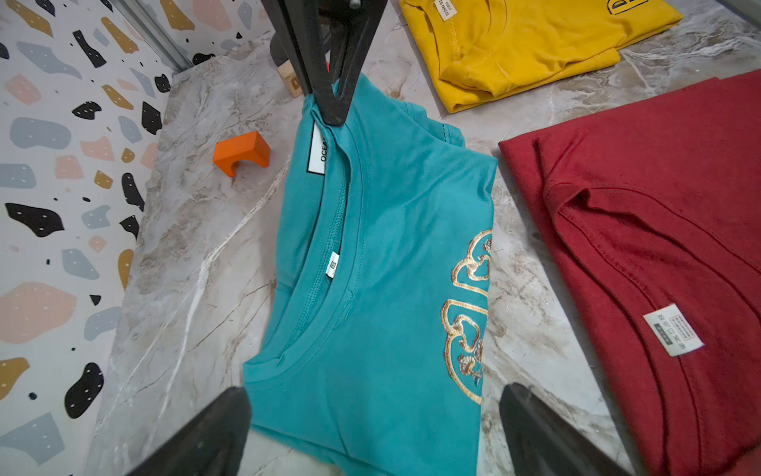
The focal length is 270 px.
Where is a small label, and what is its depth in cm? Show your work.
Location: (675, 333)
Edge pixels: (659, 340), (687, 321)
Size in pixels = √((687 - 659)² + (340 - 321)²) = 34 px
True size ≈ 2.0 cm
Distance from the camera = focal length · true size / size in pixels = 270 · 2.0 / 34 = 15.9 cm
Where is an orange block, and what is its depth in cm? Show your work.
Location: (244, 147)
Edge pixels: (214, 162), (269, 146)
Size in pixels = √((269 - 214)² + (162 - 146)²) = 57 px
True size ≈ 6.6 cm
Distance from the camera = focal length · true size / size in pixels = 270 · 6.6 / 57 = 31.3 cm
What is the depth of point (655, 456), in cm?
15.1
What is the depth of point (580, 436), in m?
0.069
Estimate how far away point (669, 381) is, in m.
0.159
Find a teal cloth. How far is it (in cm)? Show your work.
Location: (363, 377)
Edge pixels: (276, 270), (488, 284)
Size in pixels = √((488 - 276)² + (284 - 270)²) = 212 px
True size ≈ 16.7 cm
Distance from the camera = focal length · true size / size in pixels = 270 · 16.7 / 212 = 21.3 cm
